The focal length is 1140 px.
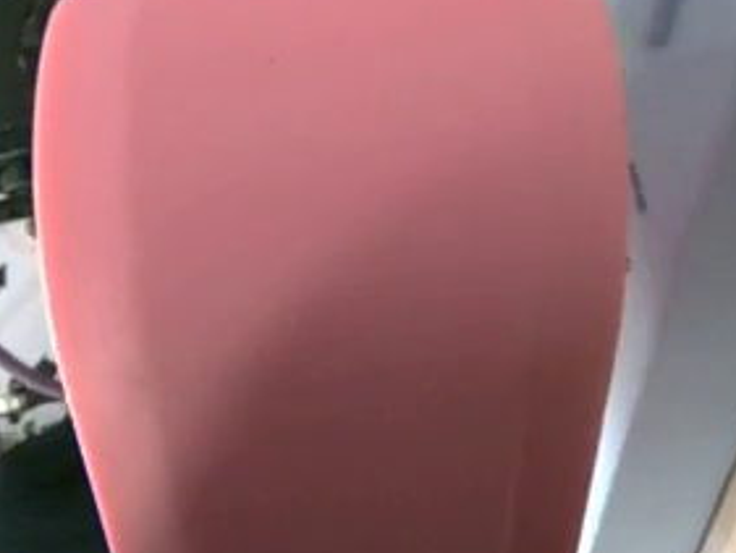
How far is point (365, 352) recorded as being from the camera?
0.197ft

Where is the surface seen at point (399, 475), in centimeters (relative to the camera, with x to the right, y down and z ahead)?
(0.2, 1.2, 6.5)

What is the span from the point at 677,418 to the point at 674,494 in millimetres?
23

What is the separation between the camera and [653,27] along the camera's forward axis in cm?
14.9

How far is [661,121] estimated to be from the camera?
15.3 centimetres

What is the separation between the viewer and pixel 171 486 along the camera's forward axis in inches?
2.49

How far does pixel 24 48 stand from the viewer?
433mm

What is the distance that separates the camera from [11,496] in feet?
9.485

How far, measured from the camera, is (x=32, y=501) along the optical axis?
2892 mm

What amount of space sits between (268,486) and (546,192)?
0.90 inches

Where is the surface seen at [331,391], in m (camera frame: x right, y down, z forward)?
(-0.002, 0.006, 0.061)

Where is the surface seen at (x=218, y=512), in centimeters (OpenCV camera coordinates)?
(-0.9, 1.4, 6.5)

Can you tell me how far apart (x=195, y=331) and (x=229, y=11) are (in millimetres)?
16

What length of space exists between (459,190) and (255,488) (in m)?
0.021

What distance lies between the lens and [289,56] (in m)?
0.058

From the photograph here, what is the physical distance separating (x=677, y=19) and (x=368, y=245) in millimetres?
102

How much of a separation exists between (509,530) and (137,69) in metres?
0.035

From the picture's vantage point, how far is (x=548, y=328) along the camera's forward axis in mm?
61
